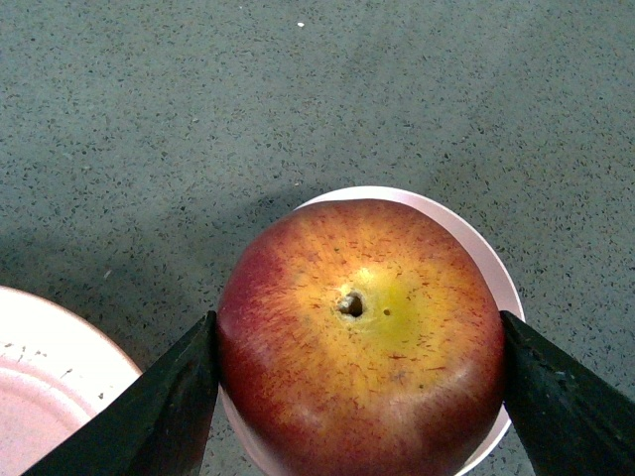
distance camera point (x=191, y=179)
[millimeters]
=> 215 millimeters
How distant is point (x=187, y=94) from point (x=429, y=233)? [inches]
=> 7.8 inches
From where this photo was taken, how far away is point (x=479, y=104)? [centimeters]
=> 26.7 centimeters
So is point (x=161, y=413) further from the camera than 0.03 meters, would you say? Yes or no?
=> yes
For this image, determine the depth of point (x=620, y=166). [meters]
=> 0.260 meters
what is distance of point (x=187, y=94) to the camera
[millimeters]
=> 238 millimeters
